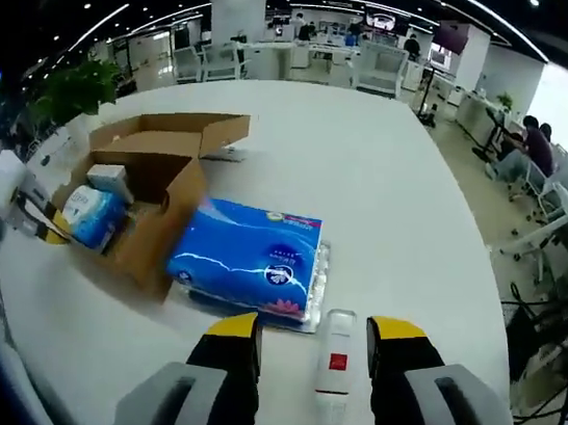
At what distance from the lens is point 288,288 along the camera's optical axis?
0.17 metres

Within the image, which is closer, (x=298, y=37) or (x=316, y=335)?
(x=316, y=335)

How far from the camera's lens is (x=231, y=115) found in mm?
366

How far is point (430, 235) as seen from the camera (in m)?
0.29

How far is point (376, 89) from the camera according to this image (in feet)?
6.08

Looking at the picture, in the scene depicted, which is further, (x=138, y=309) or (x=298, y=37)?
(x=298, y=37)

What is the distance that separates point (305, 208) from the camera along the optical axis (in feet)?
1.05

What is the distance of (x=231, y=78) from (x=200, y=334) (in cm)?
294.0

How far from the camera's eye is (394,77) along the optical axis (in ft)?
5.54

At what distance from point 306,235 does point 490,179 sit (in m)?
3.30

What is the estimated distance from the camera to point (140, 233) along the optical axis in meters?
0.17

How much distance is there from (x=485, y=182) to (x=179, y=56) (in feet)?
14.77

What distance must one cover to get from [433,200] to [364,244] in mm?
196

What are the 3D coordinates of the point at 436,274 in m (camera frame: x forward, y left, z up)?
(0.241, -0.208, -0.086)

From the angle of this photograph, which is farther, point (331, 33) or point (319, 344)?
point (331, 33)

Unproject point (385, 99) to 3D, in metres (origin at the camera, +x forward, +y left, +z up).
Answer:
(0.763, -0.412, 0.484)

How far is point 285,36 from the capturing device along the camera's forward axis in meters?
4.06

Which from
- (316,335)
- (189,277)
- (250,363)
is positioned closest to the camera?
(250,363)

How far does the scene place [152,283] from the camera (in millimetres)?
193

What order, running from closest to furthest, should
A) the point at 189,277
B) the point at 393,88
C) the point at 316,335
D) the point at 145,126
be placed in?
the point at 189,277
the point at 316,335
the point at 145,126
the point at 393,88

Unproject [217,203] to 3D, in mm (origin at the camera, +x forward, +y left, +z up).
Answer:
(225, 70, 10)

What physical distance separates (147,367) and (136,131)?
470 millimetres

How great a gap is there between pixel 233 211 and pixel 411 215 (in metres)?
0.28
